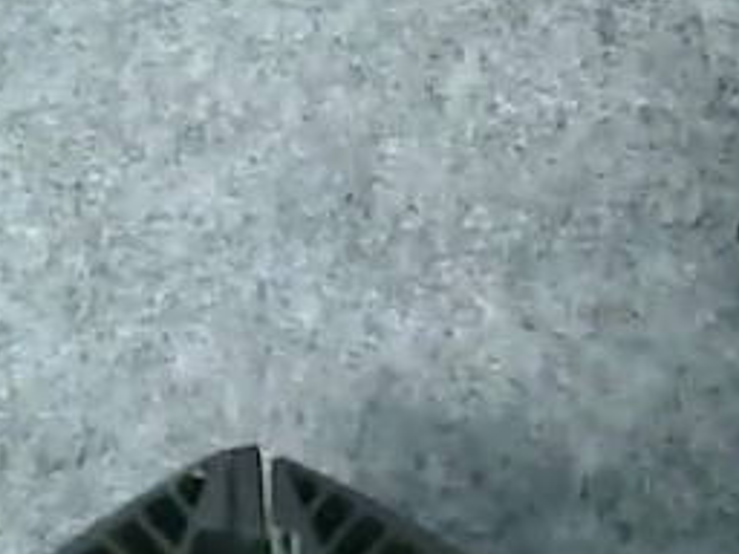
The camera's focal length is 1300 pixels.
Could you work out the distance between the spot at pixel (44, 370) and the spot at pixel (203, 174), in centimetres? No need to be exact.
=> 4 centimetres.
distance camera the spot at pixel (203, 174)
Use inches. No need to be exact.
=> 7 inches.
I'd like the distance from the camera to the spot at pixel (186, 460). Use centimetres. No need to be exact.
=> 17 centimetres.
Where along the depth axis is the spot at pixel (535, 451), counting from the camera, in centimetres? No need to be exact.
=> 17 centimetres.
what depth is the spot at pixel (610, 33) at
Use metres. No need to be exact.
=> 0.19 metres.
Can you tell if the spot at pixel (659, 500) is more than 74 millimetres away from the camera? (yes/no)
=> Yes.
